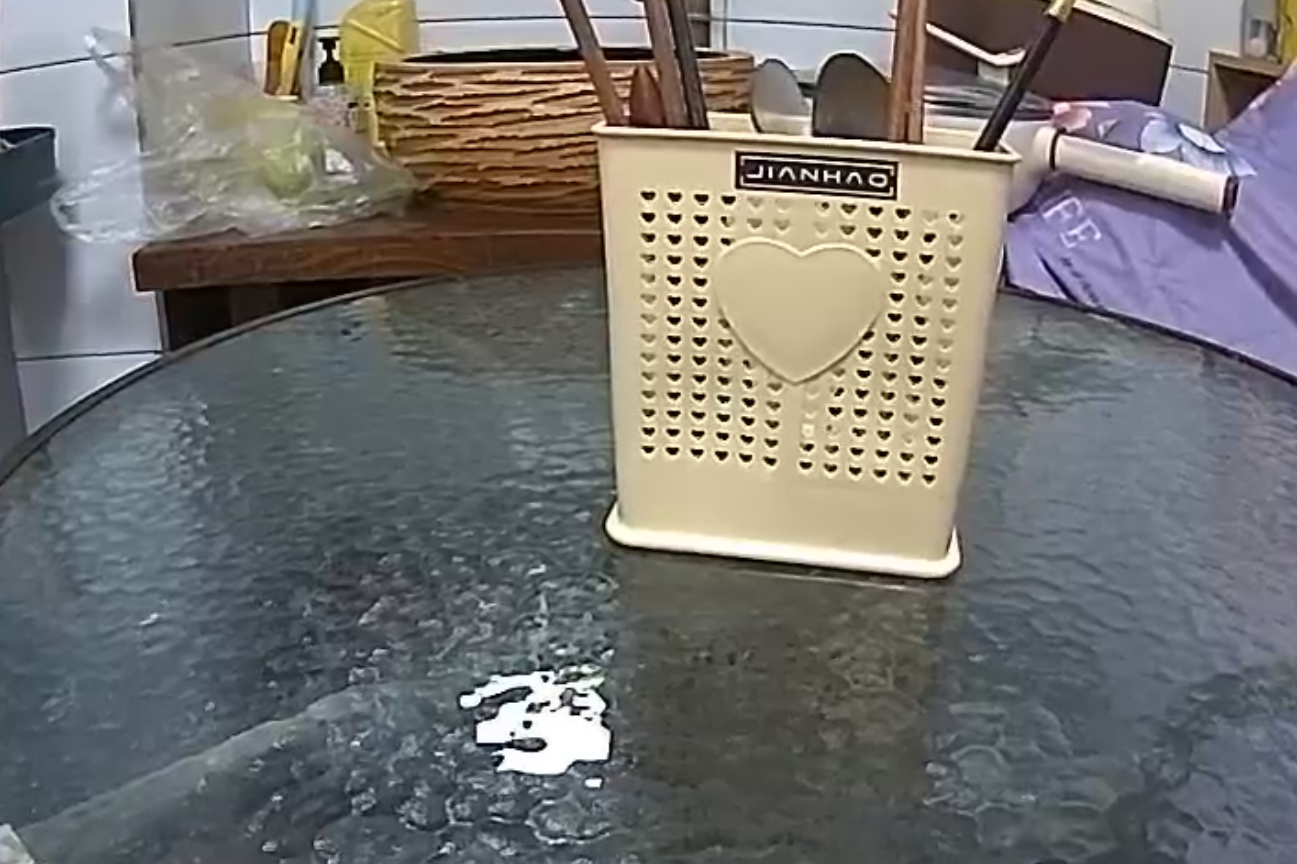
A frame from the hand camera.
The real width of the cream perforated utensil holder @ (795, 294) is roughly 12.9 cm.
The distance from the camera to the cream perforated utensil holder @ (795, 294) is 36.2 cm.
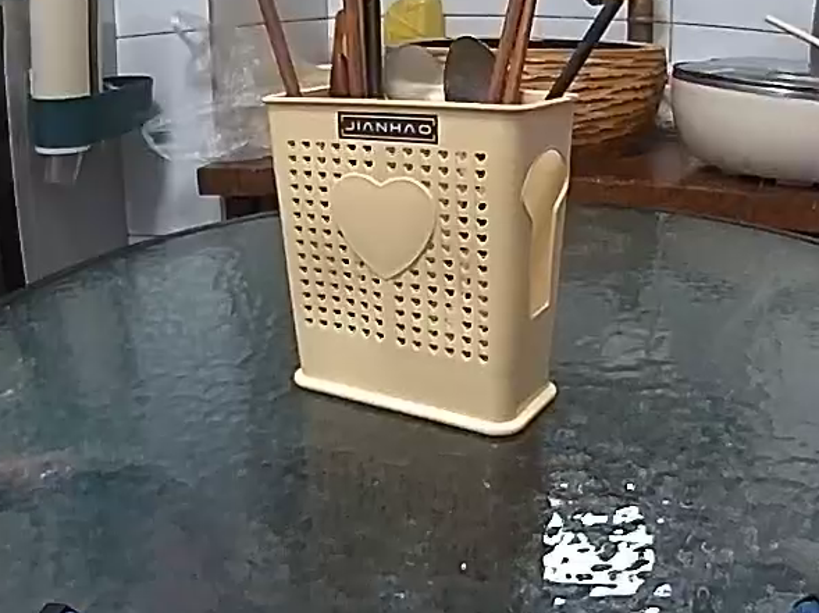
The distance from the camera to the cream perforated utensil holder @ (424, 217) is 37.9 cm.
